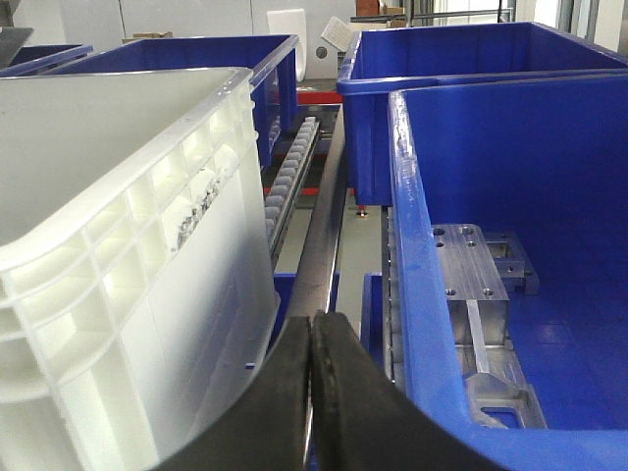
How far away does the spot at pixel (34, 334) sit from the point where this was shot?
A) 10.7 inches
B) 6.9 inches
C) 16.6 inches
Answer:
B)
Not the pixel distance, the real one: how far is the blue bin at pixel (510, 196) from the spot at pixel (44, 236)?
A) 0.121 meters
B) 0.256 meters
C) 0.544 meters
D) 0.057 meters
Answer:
C)
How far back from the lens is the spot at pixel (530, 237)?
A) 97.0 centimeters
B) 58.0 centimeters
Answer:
B)
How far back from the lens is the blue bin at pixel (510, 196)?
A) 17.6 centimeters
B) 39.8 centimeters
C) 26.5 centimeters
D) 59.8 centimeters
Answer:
D)
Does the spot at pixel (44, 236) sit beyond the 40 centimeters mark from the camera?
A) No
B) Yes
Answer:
A)
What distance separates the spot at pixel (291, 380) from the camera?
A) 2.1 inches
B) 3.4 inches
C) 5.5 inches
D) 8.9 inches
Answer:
B)
